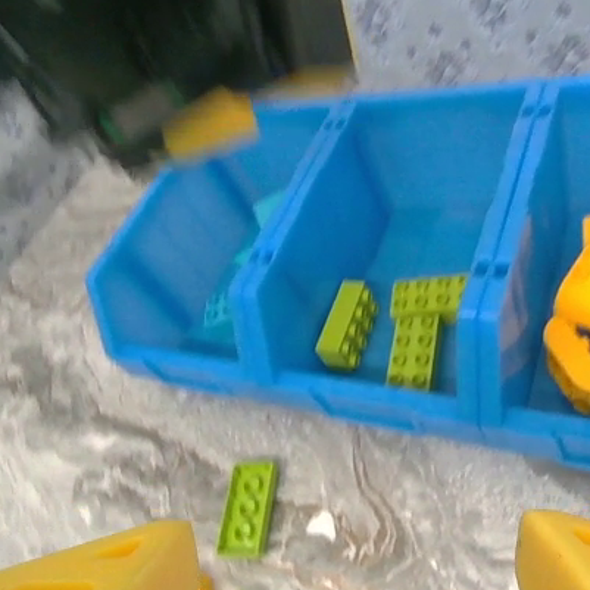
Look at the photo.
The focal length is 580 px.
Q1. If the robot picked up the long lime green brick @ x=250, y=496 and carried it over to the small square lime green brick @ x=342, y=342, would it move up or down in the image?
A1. Up

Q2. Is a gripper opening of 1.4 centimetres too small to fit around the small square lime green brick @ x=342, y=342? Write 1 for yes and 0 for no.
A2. 1

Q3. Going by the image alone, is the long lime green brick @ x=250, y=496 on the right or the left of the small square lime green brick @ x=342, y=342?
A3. Left

